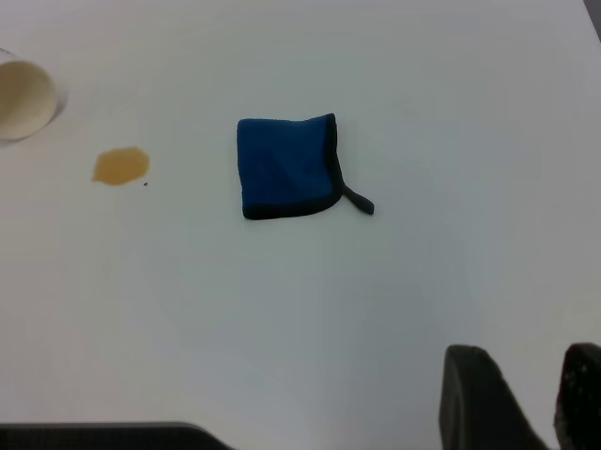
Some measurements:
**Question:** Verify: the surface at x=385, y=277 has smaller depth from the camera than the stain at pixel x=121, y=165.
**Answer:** Yep

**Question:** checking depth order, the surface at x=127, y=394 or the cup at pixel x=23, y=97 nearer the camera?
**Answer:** The surface at x=127, y=394

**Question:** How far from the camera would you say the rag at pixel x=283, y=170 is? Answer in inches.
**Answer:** 22.9 inches

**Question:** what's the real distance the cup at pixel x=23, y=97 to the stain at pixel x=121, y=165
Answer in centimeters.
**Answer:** 14.0 centimeters

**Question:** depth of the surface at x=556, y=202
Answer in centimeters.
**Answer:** 55.3 centimeters

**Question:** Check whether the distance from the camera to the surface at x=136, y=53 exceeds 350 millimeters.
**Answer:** Yep

